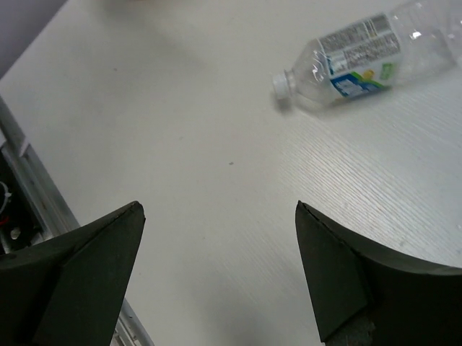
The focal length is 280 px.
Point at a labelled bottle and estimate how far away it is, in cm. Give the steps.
Location: (384, 50)
Edge pixels: (355, 22), (375, 91)
Apparent size = √((375 - 355)² + (91 - 22)²) = 72 px
Actual size ≈ 7.6 cm
Distance from the camera = focal length · actual size / apparent size = 280 · 7.6 / 72 = 29.6 cm
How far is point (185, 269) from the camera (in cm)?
35.4
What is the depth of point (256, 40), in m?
0.401
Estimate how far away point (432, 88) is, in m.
0.308
